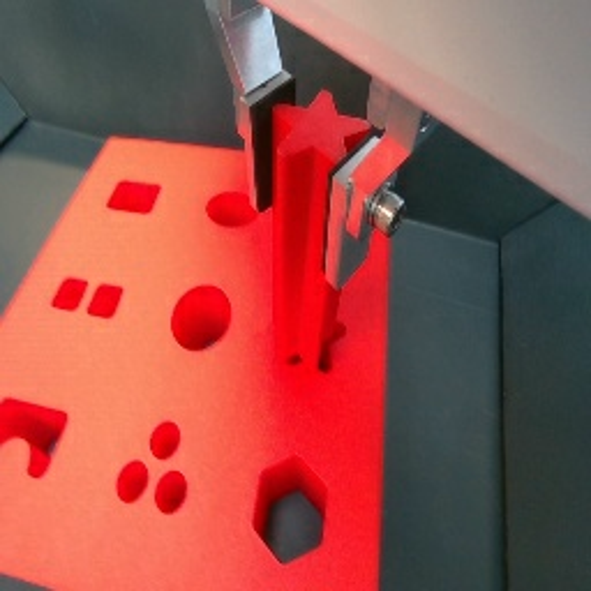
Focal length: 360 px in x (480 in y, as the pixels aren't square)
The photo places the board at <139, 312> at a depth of 21.7 centimeters.
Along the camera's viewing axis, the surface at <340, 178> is 10.9 centimeters out.
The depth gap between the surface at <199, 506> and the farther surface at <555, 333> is 5.7 centimeters.
